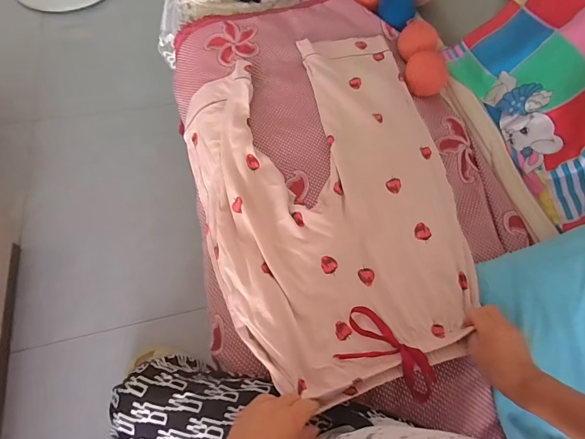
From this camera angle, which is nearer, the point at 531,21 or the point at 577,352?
the point at 577,352

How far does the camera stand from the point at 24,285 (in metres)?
1.052

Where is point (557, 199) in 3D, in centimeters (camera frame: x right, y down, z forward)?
(50.4, -3.8, 64.1)

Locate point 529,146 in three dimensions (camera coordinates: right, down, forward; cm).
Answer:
(48.0, -14.7, 68.4)

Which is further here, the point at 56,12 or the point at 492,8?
the point at 56,12

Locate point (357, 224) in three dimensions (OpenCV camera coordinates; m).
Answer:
(0.116, 0.009, 0.618)

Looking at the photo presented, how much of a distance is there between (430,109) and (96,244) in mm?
1040

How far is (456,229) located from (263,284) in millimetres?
362

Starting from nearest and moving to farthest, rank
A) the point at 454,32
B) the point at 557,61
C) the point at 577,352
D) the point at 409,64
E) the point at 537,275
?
the point at 577,352 < the point at 537,275 < the point at 557,61 < the point at 409,64 < the point at 454,32

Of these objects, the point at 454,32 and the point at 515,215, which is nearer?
the point at 515,215

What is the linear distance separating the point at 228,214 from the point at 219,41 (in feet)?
1.523

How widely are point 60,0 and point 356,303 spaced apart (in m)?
2.003

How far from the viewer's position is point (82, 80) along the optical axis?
1.828m

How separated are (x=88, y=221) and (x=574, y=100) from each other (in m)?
1.302

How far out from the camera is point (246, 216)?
611mm

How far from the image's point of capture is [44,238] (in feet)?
3.621

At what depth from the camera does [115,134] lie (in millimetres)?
1552

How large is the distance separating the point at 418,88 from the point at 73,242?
1076mm

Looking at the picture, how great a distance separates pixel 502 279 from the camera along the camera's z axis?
54.5 centimetres

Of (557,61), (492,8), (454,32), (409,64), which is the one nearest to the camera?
(557,61)

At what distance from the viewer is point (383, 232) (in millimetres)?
618

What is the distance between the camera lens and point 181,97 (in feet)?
2.865

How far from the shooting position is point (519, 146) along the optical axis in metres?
0.700
